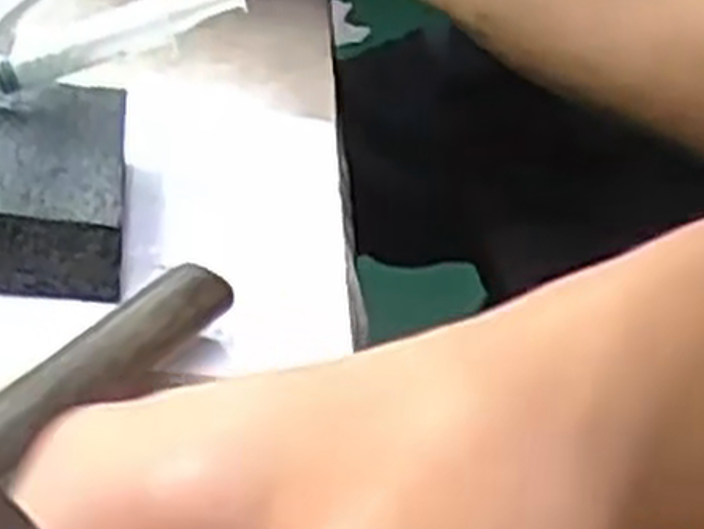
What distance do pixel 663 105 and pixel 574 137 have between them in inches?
8.44

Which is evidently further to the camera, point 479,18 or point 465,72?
point 465,72

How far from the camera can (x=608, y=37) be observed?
22.48 inches

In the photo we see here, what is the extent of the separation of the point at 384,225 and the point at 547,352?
2.820 ft

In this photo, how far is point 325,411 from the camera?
0.197 metres

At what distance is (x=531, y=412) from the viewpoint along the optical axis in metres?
0.202

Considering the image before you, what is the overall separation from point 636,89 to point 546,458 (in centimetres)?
41.3

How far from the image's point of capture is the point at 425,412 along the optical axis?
0.653 feet

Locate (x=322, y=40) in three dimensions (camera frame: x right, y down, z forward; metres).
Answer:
(-0.014, -0.106, 0.605)

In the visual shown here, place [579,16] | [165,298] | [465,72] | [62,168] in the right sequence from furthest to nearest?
[465,72] > [579,16] > [62,168] > [165,298]

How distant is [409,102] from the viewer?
93.9 centimetres

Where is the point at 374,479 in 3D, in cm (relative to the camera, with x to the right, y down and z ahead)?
(0.3, 3.2, 18.7)

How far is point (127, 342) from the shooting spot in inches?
14.08

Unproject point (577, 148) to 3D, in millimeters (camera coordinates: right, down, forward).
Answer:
(141, -72, 812)

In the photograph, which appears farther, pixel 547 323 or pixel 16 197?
pixel 16 197

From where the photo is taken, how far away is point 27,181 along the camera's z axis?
1.336 ft

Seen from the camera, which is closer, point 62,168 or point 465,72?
point 62,168

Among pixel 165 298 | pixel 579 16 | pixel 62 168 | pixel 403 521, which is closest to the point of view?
pixel 403 521

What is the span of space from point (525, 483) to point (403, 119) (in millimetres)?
791

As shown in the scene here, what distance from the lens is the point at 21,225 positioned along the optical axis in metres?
0.394

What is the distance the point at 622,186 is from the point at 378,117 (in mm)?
250

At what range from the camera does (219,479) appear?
18.8 centimetres

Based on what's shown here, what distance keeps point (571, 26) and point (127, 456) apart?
1.377 ft
